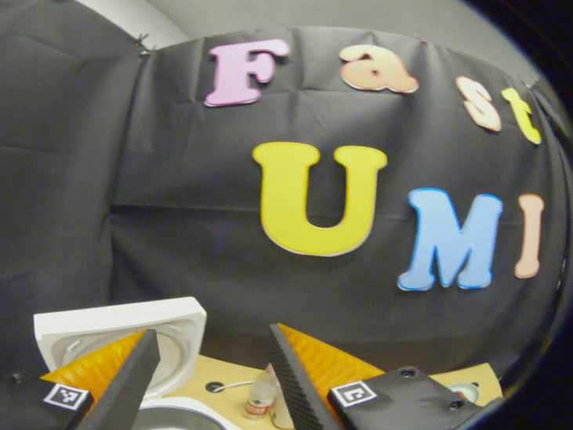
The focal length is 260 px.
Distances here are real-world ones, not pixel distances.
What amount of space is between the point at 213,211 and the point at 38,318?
58.9 cm

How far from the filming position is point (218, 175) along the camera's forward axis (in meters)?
0.726

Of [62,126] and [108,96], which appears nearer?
[62,126]

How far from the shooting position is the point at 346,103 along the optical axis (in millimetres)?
692

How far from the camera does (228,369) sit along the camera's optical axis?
71.2cm

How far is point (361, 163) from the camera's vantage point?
675 millimetres

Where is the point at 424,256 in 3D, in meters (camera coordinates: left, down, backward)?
(-0.420, 0.127, -0.654)

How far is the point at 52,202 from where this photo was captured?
1.619 feet

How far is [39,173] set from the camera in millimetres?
442

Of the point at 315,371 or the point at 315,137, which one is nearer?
the point at 315,371

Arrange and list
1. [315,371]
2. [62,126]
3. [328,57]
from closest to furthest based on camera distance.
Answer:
[315,371]
[62,126]
[328,57]

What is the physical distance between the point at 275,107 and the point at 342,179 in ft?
1.044

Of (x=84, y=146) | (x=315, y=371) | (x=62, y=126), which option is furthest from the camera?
(x=84, y=146)

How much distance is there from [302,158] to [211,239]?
38.2 centimetres

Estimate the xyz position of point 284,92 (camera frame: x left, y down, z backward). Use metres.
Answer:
(-0.020, -0.444, -0.722)

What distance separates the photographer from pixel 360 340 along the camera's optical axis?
670mm

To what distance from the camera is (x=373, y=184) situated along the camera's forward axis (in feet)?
2.206

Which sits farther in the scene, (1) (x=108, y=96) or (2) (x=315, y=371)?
(1) (x=108, y=96)

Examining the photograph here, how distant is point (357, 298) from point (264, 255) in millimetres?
312

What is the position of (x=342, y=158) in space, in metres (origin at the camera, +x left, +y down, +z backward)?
(-0.164, -0.178, -0.682)

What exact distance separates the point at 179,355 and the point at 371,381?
15.78 inches

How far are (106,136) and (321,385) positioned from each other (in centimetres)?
95.8

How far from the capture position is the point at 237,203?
71.5 centimetres
